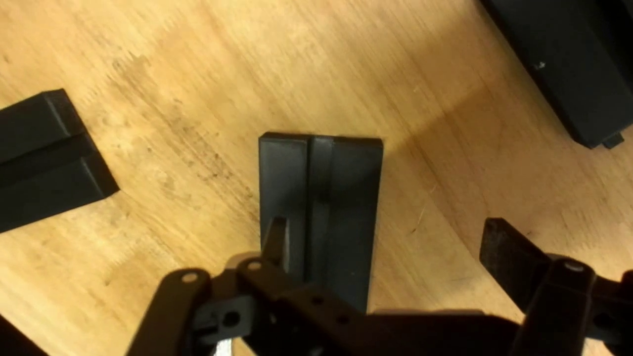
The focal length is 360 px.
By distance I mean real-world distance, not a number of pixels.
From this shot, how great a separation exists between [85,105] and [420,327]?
0.212m

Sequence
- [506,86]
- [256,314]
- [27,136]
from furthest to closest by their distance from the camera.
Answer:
[27,136] → [506,86] → [256,314]

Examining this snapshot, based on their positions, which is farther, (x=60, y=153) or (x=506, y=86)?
(x=60, y=153)

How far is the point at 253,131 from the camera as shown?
0.203 meters

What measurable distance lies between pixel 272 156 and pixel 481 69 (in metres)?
0.114

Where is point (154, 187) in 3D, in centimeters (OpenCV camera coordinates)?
(-10.0, 0.5, 22.2)

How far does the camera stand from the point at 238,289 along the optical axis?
0.110 metres

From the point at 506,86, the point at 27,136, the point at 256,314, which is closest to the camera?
the point at 256,314

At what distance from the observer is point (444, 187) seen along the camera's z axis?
0.203m

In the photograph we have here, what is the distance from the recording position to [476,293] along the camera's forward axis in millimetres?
226

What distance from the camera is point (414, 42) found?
0.585ft

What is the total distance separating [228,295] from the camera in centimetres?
10.9

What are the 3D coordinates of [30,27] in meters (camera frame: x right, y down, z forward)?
(-0.154, -0.082, 0.195)

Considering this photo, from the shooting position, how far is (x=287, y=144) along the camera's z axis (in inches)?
7.46

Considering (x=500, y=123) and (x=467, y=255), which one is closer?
(x=500, y=123)

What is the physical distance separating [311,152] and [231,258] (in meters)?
0.084

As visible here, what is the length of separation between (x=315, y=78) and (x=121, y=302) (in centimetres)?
20.8

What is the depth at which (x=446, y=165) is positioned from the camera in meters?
0.199

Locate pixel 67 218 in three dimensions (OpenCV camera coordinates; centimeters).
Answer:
(-16.2, 2.5, 23.6)

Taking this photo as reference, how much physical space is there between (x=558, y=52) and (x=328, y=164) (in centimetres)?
11.6

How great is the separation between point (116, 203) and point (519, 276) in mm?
223

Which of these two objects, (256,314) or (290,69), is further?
(290,69)

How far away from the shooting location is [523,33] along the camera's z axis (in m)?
0.158
